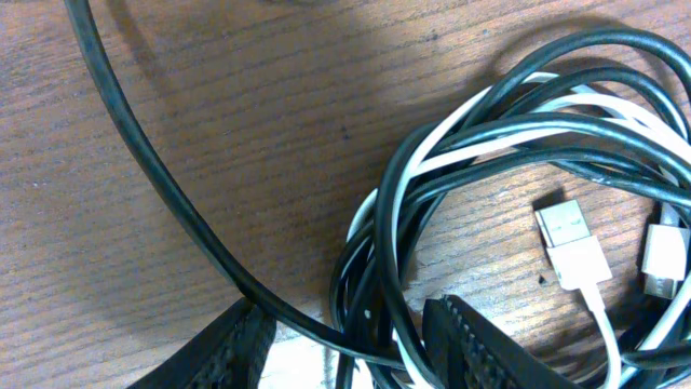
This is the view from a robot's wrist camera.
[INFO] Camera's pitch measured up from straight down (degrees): 8
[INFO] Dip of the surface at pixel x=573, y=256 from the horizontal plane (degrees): 14
